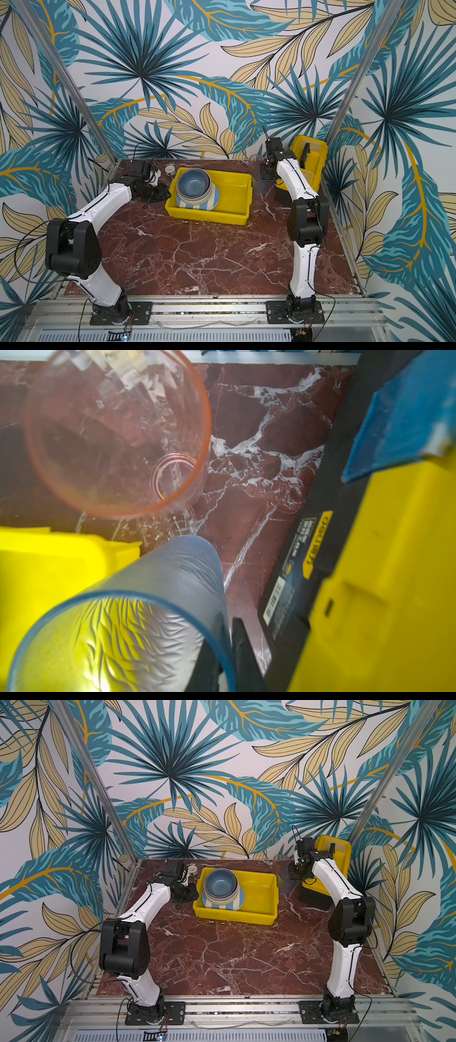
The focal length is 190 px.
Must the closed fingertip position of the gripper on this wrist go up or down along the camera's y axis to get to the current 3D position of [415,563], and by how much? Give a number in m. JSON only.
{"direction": "up", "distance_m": 0.033}

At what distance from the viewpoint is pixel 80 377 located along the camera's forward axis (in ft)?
0.314

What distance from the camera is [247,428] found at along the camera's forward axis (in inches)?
9.11

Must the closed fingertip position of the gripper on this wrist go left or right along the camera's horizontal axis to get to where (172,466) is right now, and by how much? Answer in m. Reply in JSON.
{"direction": "left", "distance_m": 0.063}

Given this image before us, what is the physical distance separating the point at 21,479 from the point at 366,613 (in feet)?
1.100

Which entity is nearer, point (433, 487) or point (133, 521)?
point (433, 487)

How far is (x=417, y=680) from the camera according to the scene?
6.4 centimetres

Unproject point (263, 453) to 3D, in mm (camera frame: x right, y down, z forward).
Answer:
(43, -77, 232)

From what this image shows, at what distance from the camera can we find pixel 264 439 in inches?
9.15

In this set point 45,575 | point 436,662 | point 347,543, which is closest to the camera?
point 436,662

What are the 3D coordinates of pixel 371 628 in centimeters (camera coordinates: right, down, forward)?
(5.7, 4.0, 7.9)

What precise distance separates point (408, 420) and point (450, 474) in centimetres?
3.3

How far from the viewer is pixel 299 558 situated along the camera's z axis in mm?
174

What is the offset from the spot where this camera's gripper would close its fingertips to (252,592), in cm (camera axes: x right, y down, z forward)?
(3.2, 3.0, 13.5)

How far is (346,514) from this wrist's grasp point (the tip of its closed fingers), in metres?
0.090

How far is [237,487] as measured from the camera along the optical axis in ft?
0.755

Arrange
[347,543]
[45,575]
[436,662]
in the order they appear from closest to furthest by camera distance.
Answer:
[436,662], [347,543], [45,575]

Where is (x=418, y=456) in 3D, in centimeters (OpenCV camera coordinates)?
(8.0, -2.6, 8.2)

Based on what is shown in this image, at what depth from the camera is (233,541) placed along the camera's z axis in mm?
229

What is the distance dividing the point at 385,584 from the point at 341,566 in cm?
2.1

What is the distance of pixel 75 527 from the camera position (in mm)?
219

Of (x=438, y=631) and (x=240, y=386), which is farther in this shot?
(x=240, y=386)

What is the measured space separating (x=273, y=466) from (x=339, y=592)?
0.551 ft

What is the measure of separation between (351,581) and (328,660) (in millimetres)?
33

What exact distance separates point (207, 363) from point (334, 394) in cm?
16.1

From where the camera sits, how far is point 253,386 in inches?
9.14

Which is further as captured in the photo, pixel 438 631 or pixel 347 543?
pixel 347 543
